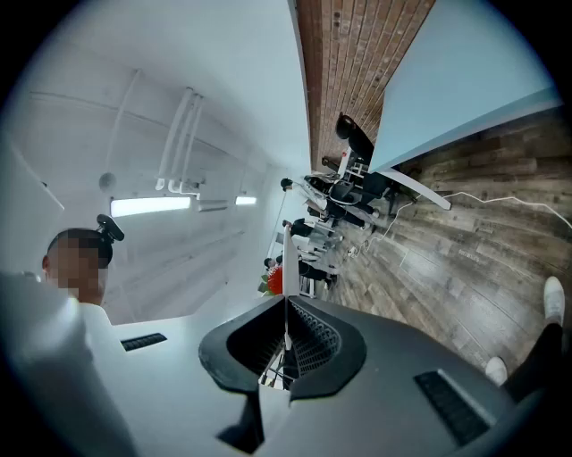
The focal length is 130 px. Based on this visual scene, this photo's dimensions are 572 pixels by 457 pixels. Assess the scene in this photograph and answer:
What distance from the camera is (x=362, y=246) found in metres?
2.054

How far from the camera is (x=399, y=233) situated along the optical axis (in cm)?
123.2

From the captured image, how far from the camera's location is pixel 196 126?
139.0 centimetres

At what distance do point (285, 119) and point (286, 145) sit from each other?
955 mm

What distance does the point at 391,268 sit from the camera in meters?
1.207

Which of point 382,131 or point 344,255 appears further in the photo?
point 344,255

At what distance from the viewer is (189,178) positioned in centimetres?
188.7

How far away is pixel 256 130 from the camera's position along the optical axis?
6.848 ft

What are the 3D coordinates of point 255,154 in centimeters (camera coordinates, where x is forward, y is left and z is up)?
(350.0, 89.8, 211.7)

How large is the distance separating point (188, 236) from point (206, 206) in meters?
0.851

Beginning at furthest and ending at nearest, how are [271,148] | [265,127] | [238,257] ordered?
[238,257]
[271,148]
[265,127]

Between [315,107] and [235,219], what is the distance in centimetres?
366.0

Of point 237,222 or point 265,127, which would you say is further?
point 237,222

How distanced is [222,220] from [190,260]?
1340mm

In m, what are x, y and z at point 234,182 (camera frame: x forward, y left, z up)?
(3.148, 1.302, 1.168)

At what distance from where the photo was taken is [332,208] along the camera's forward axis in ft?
6.387

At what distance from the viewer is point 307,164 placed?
3335 mm

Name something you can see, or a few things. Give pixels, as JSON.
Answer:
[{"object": "plate", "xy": [286, 260]}, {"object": "strawberries", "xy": [274, 278]}]
